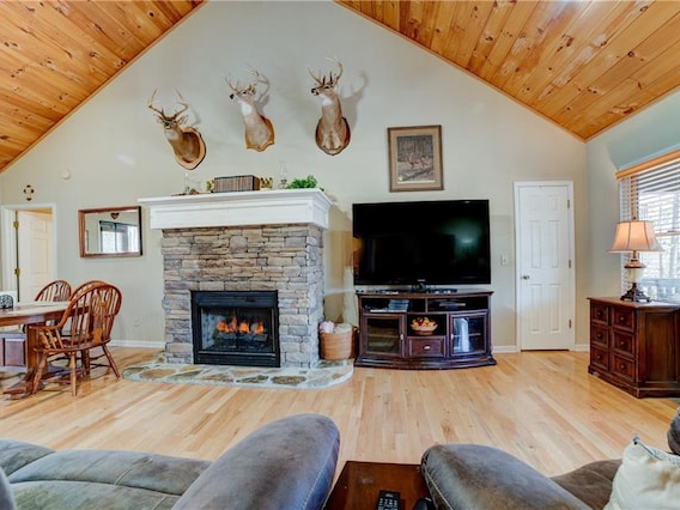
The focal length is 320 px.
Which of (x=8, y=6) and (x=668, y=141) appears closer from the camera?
(x=668, y=141)

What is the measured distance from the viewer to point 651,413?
222cm

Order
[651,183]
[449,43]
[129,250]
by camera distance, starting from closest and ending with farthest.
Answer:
[651,183] → [449,43] → [129,250]

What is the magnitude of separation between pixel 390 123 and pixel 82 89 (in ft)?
13.5

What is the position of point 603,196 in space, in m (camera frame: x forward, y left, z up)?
(3.44, -2.93, 0.64)

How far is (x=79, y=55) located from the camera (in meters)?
4.01

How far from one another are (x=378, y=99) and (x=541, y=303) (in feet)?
10.2

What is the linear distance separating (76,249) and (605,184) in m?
6.72

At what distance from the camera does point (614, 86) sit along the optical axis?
111 inches

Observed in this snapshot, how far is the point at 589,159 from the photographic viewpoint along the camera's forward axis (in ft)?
11.9

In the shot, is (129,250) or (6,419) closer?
(6,419)

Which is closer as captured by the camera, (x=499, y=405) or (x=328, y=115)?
(x=499, y=405)

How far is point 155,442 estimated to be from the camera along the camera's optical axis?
6.90ft

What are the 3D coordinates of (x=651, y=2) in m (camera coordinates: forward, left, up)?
(2.08, -2.11, 1.70)

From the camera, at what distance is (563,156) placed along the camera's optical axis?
369cm

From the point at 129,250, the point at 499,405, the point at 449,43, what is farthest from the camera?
the point at 129,250

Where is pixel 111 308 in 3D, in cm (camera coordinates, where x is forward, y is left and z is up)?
(328, 225, -53)

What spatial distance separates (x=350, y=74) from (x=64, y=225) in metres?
4.42

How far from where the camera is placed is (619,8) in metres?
2.21

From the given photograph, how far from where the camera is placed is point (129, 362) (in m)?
3.80

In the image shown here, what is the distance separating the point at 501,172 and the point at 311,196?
229cm

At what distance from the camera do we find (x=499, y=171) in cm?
376

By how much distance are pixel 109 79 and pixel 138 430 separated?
4538mm
